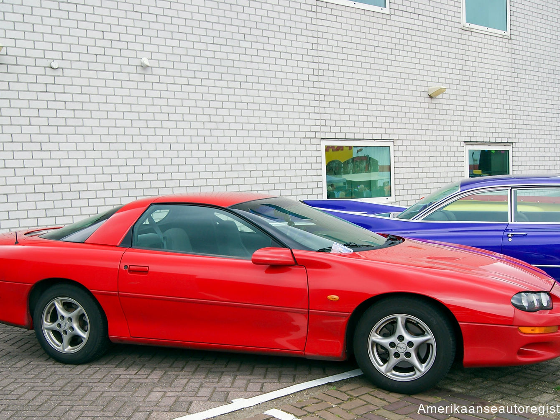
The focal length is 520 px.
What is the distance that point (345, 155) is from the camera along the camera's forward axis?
9399mm

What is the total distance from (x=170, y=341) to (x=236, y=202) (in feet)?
3.97

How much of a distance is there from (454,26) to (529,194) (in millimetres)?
6663

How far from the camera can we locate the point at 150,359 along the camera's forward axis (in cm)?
437

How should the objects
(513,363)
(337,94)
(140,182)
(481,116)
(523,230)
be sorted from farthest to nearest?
(481,116), (337,94), (140,182), (523,230), (513,363)

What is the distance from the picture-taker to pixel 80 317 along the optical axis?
4.25 m

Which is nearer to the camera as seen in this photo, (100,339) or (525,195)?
(100,339)

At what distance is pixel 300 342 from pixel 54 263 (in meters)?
2.12

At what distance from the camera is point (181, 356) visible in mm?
4436

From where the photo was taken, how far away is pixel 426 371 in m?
3.39

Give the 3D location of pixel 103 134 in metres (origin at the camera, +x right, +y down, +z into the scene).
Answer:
(-2.41, -1.02, 7.06)

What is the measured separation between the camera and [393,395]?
3.46 m

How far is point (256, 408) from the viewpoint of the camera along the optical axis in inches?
130

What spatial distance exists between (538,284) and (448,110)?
795 cm

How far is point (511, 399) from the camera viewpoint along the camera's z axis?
3366 millimetres

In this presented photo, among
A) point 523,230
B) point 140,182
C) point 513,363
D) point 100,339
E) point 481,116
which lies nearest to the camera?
point 513,363

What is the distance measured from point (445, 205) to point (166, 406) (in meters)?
3.81

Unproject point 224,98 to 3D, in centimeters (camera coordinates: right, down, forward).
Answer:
(-86, -171, 800)

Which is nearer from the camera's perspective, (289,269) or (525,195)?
(289,269)

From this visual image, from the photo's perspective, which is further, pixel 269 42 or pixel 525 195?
pixel 269 42

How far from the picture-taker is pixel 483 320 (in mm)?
3318

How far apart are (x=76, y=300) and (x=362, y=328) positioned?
2288 mm

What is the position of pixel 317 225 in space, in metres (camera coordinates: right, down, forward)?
(0.31, 0.13, 4.31)
